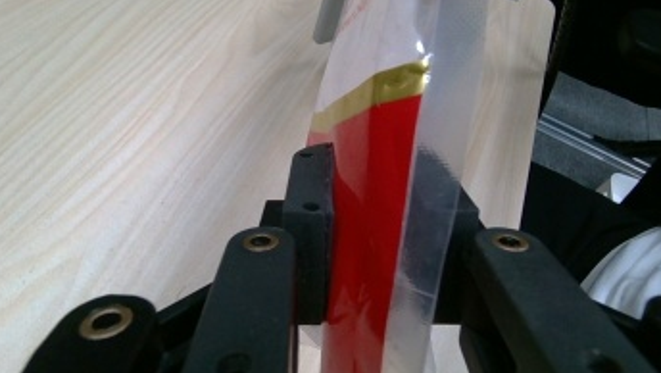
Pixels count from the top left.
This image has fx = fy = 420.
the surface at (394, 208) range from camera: 7.3 centimetres
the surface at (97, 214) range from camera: 24.5 centimetres
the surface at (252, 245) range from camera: 7.7 centimetres
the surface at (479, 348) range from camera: 7.5 centimetres
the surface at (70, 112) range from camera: 27.8 centimetres
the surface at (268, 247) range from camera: 7.6 centimetres
